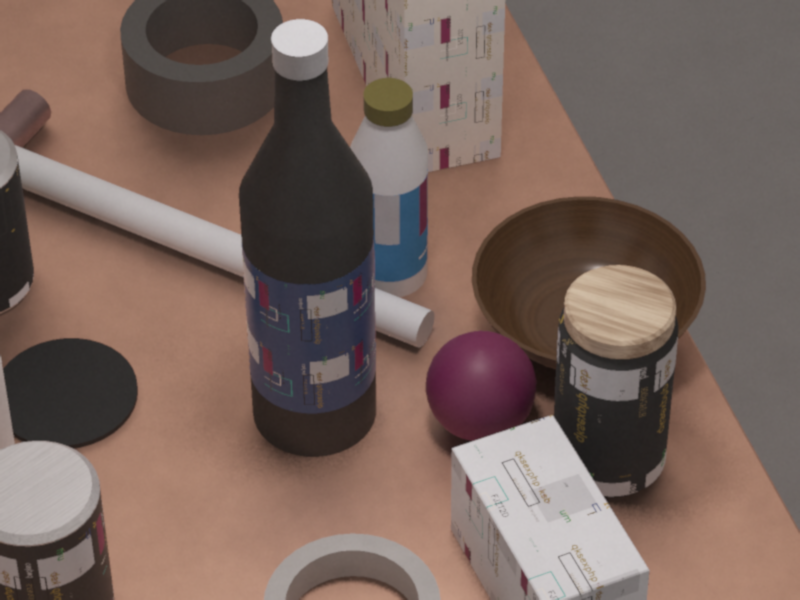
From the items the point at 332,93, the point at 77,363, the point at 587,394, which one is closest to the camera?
the point at 587,394

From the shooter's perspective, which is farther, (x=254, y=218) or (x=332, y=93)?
(x=332, y=93)

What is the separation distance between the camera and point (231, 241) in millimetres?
1767

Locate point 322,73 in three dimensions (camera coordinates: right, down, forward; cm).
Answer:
(-4.2, -12.2, 149.3)

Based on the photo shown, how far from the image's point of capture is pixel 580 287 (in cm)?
158.4

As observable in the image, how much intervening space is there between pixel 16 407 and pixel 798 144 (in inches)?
55.34

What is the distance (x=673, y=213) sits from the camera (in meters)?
2.853

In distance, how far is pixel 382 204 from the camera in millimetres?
1707

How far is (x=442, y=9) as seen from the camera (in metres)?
1.747

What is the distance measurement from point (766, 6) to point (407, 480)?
5.023 ft

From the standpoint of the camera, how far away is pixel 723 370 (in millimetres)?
2703

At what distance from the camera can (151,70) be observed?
6.057ft

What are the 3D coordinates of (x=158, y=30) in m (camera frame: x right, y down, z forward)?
(-0.166, -0.185, 1.905)

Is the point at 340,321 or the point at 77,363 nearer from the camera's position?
the point at 340,321

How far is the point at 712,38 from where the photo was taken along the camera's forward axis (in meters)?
3.040

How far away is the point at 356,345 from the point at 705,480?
22.7cm

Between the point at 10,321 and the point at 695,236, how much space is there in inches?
47.56

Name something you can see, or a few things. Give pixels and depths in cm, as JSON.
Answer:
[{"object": "coaster", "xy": [69, 392], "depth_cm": 170.8}]
